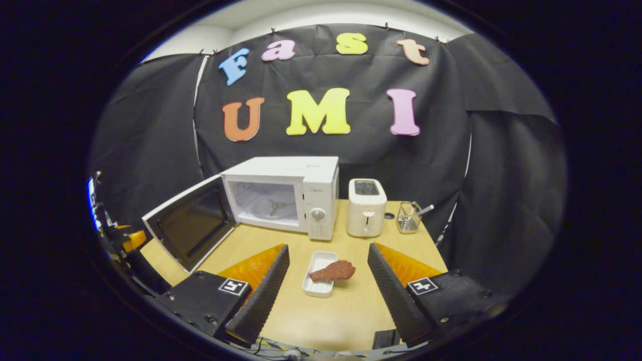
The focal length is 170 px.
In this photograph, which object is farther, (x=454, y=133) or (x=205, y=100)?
(x=205, y=100)

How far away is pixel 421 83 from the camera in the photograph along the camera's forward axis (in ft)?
1.966

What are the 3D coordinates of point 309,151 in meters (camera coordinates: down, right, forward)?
(-0.207, -0.079, 0.877)

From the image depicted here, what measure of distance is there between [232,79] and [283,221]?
1122 mm

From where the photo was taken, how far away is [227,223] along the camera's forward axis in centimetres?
52.8

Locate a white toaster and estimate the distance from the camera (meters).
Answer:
(366, 208), 0.471 meters

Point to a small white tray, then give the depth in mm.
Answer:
[318,289], 315 mm

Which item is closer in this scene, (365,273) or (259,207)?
(365,273)

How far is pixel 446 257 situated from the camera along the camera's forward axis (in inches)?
30.83

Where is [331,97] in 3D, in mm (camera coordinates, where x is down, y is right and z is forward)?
(-548, 45, 769)

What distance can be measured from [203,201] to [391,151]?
34.77 inches

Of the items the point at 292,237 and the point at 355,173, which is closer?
the point at 292,237

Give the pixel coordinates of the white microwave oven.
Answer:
[286, 193]

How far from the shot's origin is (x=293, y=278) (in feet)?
1.170

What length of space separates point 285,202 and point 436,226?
998mm

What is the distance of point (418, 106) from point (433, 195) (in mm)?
601

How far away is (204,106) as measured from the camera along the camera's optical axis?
0.834 metres

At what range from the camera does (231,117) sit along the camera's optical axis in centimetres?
85.1

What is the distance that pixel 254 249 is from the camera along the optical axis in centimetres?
45.8

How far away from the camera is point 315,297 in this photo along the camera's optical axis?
0.293 meters
